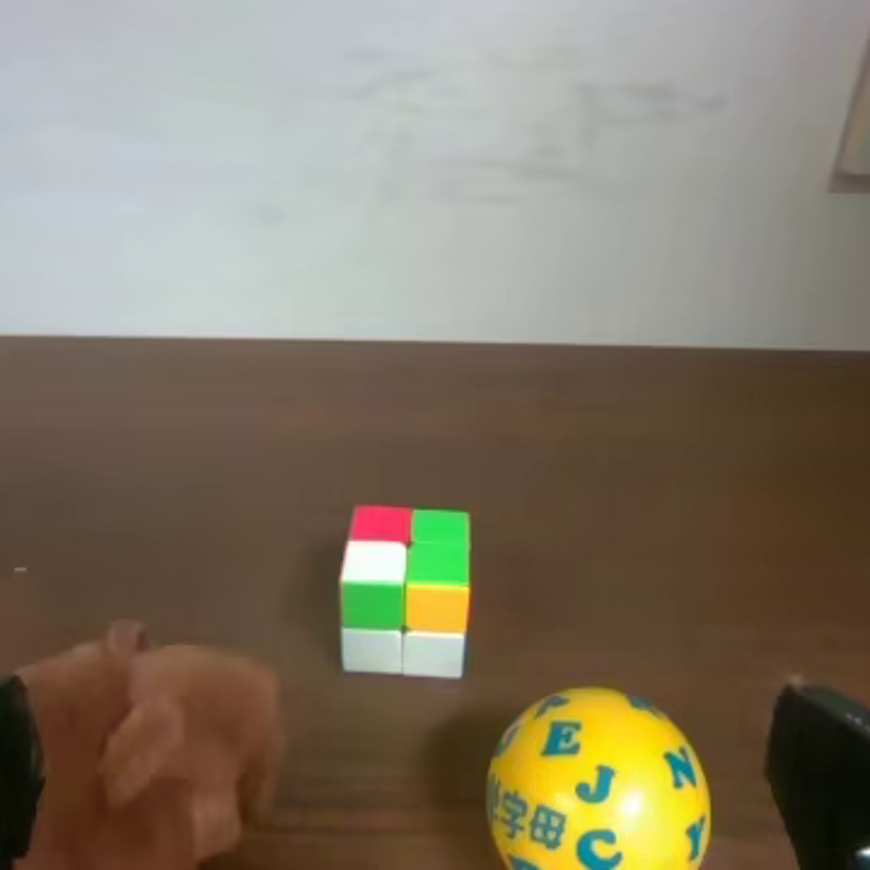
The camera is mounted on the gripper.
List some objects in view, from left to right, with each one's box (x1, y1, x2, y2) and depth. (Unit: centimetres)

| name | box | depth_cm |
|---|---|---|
| brown plush toy | [19, 621, 283, 870] | 20.9 |
| colorful puzzle cube | [341, 505, 471, 679] | 29.8 |
| yellow ball | [488, 689, 713, 870] | 21.1 |

